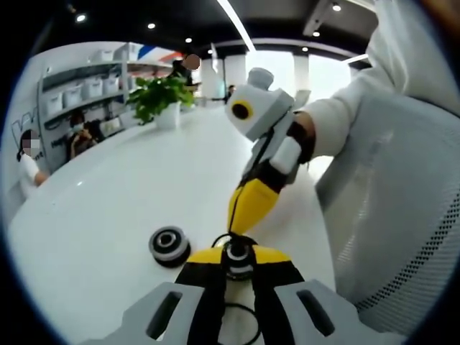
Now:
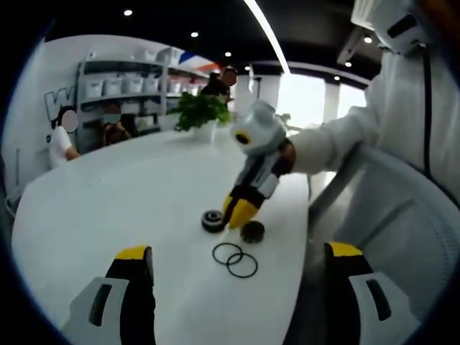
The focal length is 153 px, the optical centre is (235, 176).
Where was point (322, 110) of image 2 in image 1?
[292, 83]
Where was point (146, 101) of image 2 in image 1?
[110, 103]
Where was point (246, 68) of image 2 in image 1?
[208, 52]
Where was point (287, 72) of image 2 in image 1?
[252, 49]
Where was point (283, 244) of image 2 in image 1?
[298, 267]
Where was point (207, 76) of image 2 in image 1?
[169, 65]
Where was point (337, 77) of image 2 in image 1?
[305, 49]
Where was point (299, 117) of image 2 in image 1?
hidden
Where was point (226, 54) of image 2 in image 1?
[187, 40]
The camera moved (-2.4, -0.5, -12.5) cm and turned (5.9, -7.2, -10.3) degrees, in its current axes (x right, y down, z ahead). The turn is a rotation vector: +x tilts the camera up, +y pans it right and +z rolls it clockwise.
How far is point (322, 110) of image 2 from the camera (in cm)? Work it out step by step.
In image 1: (292, 83)
Lens distortion: too large to triangulate
Depth ≈ 398.6 cm
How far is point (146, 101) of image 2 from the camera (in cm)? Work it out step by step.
In image 1: (110, 103)
Lens distortion: too large to triangulate
Depth ≈ 224.4 cm
